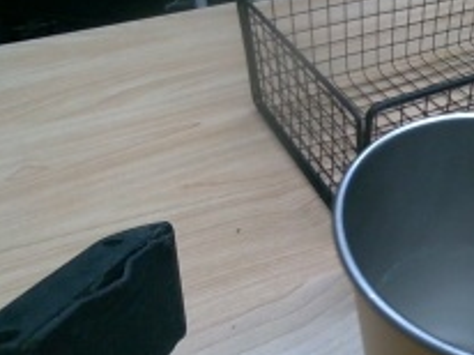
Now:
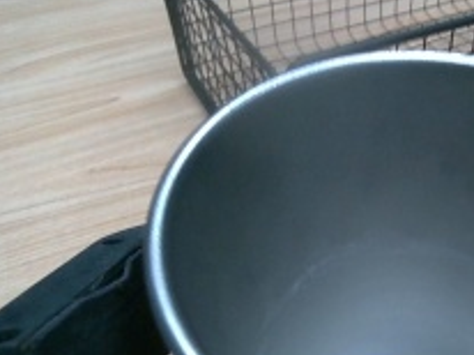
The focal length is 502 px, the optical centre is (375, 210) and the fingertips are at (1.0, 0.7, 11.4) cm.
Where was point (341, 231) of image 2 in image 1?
[421, 237]
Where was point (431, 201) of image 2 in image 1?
out of view
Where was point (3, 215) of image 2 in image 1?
[119, 222]
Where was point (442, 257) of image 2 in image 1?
out of view
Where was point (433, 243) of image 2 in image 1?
out of view
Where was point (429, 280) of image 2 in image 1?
out of view
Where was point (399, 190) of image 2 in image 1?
[465, 208]
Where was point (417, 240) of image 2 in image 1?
out of view
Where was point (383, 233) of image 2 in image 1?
[451, 240]
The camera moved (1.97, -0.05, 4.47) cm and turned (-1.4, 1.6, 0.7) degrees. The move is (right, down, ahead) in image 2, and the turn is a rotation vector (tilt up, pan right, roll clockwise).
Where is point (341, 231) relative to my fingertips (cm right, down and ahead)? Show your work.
In image 1: (421, 237)
Lens distortion: small
Corrected for the turn = (421, 237) rotated by (1.4, -1.6, -0.7) degrees = (407, 224)
Shift in x = 407 - 341 = 66 px
Pixels from centre = 407 - 375 = 32 px
Depth = (focal length · move right - pixels from centre · move ahead) / shift = (502 · 1.97 - 32 · 4.47) / 66 = (988.94 - 143.04) / 66 = 845.9 / 66 = 12.8 cm
Right of the camera = (x - centre x) · depth / focal length = (341 - 375) · 12.8 / 502 = -0.9 cm
Down from the camera = (y - centre y) · depth / focal length = (231 - 210) · 12.8 / 502 = 0.5 cm
From the fingertips = (right, down, depth) - fingertips = (-0.9, 0.5, 12.8) - (1.0, 0.7, 11.4) = (-1.9, -0.2, 1.4) cm
Between the fingers? maybe
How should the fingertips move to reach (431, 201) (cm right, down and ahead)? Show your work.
In image 1: out of view, so can't triangulate
Depth by eye ≈ 12.2 cm
Right of the camera = (x - centre x) · depth / focal length = (431 - 375) · 12.2 / 502 = 1.4 cm
Down from the camera = (y - centre y) · depth / focal length = (201 - 210) · 12.2 / 502 = -0.2 cm
From the fingertips = (right, down, depth) - fingertips = (1.4, -0.2, 12.2) - (1.0, 0.7, 11.4) = (0.4, -0.9, 0.8) cm
Between the fingers? maybe
